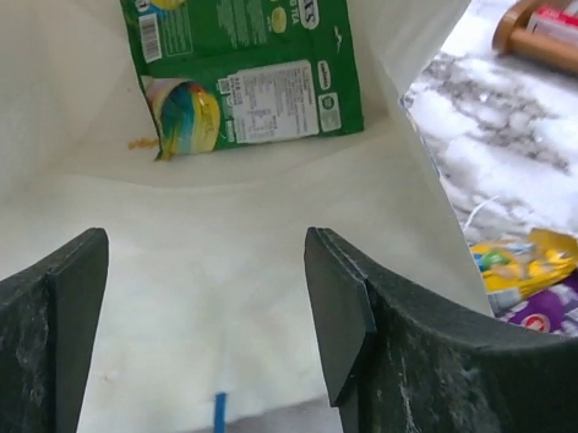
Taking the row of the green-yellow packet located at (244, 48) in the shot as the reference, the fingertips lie below it.
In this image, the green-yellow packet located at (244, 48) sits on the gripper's right.
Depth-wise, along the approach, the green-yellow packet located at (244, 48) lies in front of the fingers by 22.3 cm.
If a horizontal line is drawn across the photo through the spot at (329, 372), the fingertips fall above it.
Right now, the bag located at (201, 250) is 19.0 cm from the gripper tips.
